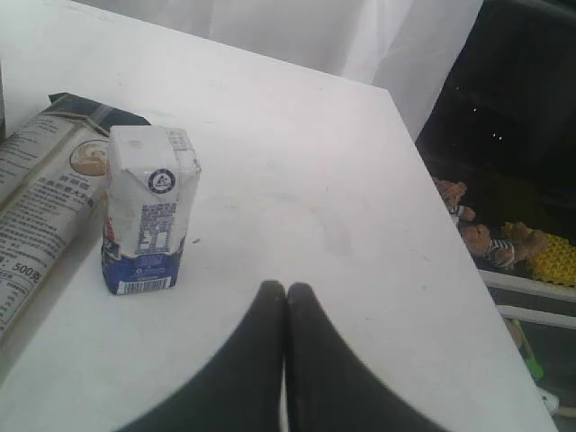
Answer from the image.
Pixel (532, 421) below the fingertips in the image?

yes

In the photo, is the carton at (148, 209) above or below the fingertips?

above

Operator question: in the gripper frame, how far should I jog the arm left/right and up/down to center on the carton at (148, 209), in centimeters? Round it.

left by 8, down by 2

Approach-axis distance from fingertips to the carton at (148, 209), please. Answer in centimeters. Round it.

13

